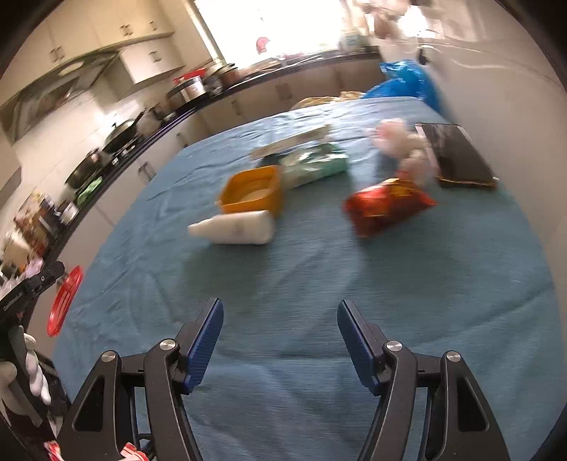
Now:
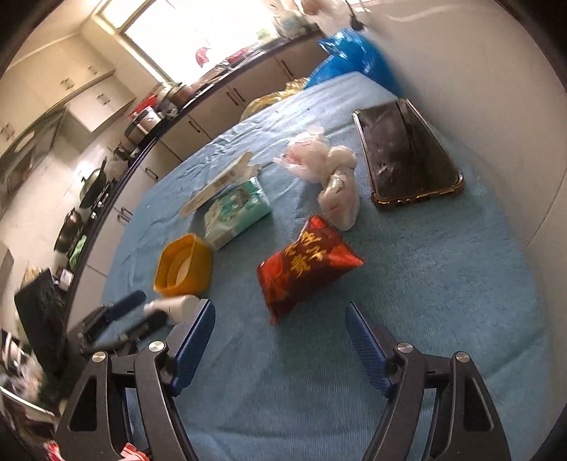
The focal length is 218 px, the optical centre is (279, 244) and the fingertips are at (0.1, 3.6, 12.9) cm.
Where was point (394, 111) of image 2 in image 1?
[449, 130]
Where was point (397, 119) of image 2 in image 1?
[452, 135]
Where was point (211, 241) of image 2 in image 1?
[290, 178]
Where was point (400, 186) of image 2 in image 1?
[454, 174]
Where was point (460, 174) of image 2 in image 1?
[496, 177]
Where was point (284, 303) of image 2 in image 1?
[378, 223]
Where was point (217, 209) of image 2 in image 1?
[297, 155]
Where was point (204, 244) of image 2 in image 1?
[282, 179]
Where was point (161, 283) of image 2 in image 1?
[226, 200]
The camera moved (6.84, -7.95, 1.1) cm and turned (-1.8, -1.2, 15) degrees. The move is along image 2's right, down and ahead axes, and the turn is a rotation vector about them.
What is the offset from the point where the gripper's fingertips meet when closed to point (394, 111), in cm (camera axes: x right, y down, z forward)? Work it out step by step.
In image 1: (449, 130)
Lens distortion: too large to triangulate
Depth ≈ 18.8 cm
Right of the camera ≈ 13.1 cm
Down from the camera ≈ -15.2 cm
Offset = (right, down, depth) − fingertips = (13.1, -15.2, 18.8) − (0.1, 3.6, 12.9) = (13.0, -18.8, 5.9) cm
Between the fingers? no
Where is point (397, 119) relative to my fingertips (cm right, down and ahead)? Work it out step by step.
In image 1: (452, 135)
Lens distortion: too large to triangulate
Depth ≈ 17.9 cm
Right of the camera ≈ 12.7 cm
Down from the camera ≈ -13.4 cm
Offset = (right, down, depth) − fingertips = (12.7, -13.4, 17.9) − (0.1, 3.6, 12.9) = (12.6, -17.0, 5.0) cm
Between the fingers? no
